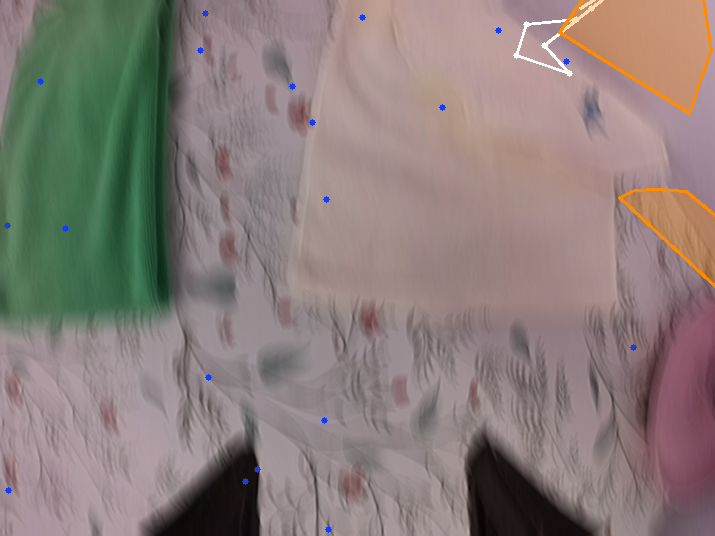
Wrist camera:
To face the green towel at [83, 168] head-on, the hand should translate 18 cm left and 6 cm up.
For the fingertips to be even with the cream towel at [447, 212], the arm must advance 17 cm.
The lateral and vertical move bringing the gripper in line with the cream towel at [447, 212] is 6 cm right and 2 cm up.
